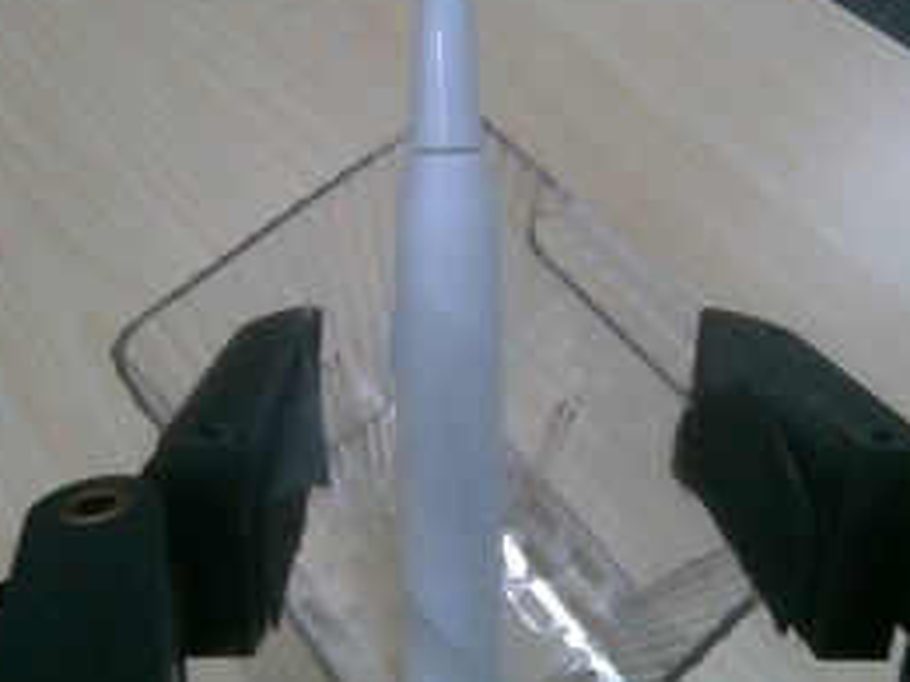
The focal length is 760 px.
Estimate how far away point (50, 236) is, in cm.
28.7
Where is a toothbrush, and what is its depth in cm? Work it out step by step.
Location: (449, 302)
Edge pixels: (397, 311), (502, 311)
Size in pixels = 502 - 397 = 105 px
Real size: about 2.1 cm
Depth = focal length * real size / size in pixels = 760 * 2.1 / 105 = 15.2 cm
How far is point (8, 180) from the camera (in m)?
0.30
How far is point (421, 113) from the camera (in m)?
0.14
